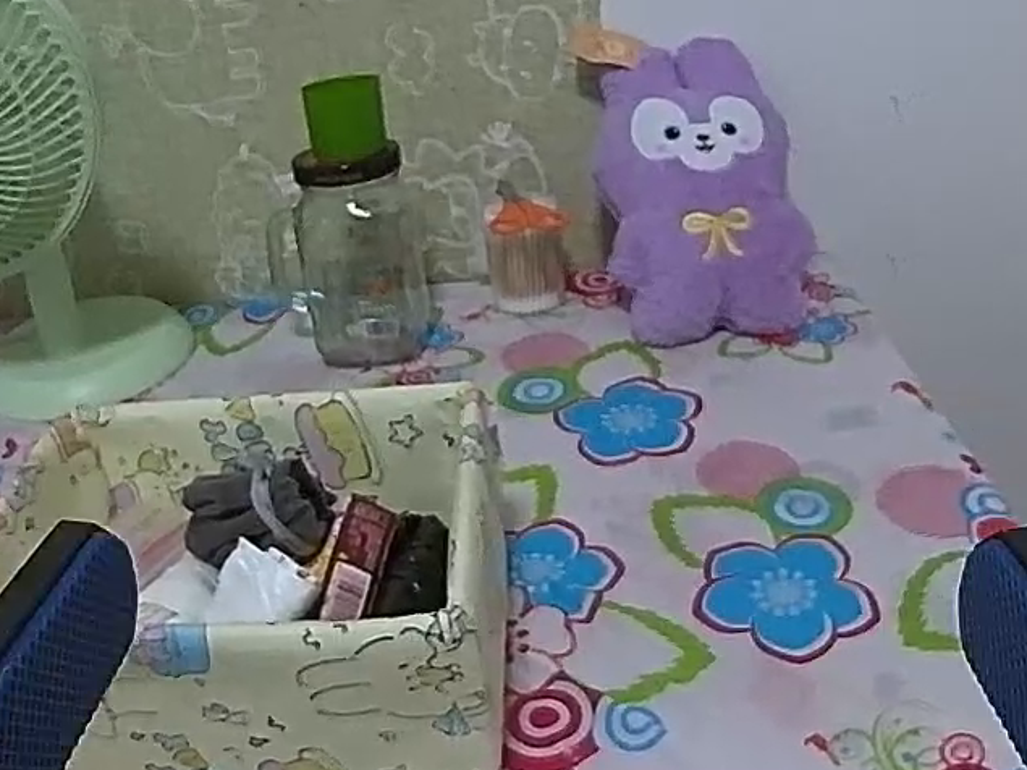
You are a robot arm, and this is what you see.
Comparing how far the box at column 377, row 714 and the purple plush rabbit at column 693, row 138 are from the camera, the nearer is the box.
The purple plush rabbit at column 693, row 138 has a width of 12.3 cm.
